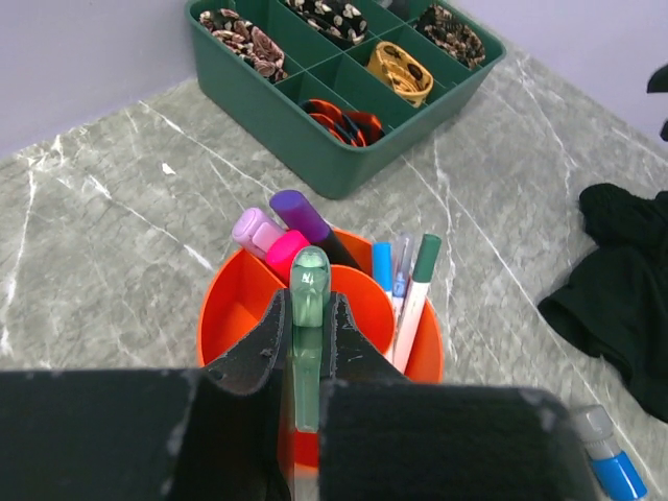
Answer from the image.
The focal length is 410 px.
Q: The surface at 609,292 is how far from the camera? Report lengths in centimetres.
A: I'd estimate 40 centimeters.
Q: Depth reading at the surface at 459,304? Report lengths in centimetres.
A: 39 centimeters from the camera.
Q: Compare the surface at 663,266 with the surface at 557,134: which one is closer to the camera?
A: The surface at 663,266 is the nearer one.
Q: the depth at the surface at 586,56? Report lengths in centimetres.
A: The depth is 64 centimeters.
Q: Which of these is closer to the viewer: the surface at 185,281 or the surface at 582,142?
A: The surface at 185,281 sits closer.
